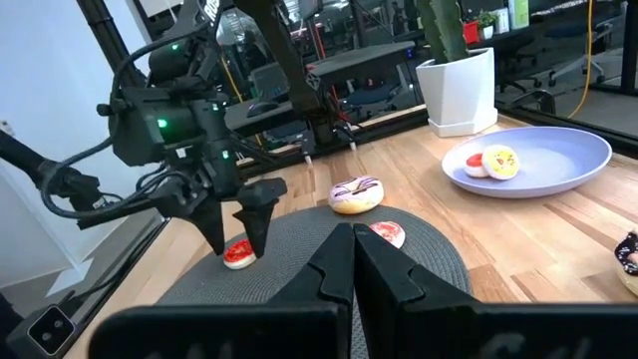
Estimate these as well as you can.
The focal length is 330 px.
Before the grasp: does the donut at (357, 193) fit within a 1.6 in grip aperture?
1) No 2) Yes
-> 1
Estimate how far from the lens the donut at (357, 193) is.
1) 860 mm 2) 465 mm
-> 2
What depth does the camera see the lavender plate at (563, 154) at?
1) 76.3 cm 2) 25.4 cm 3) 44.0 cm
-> 3
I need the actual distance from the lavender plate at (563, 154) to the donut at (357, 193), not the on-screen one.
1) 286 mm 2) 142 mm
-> 1
